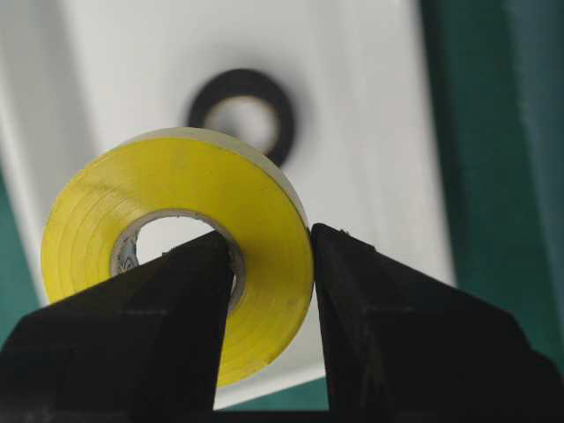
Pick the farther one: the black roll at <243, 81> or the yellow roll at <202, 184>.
The black roll lies farther out.
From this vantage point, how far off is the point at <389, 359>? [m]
Somewhere near 0.079 m.
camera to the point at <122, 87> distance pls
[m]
0.326 m or so.
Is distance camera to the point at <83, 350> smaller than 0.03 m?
No
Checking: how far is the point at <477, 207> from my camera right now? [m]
I'd estimate 0.382 m.
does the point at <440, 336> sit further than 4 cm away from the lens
Yes
